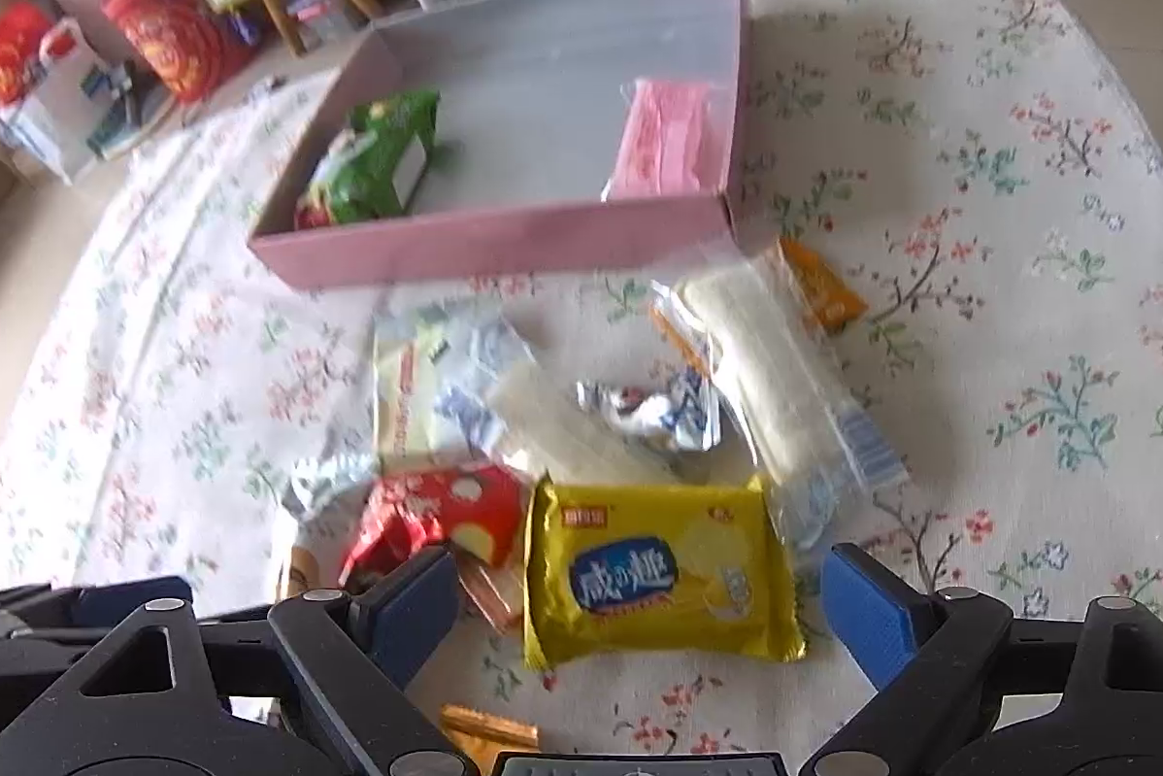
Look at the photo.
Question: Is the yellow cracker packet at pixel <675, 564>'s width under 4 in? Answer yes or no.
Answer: yes

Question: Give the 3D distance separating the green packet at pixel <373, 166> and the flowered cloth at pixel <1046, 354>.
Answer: 12.5 in

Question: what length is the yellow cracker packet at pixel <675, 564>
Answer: 3.3 in

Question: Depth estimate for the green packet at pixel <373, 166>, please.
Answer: 13.2 in

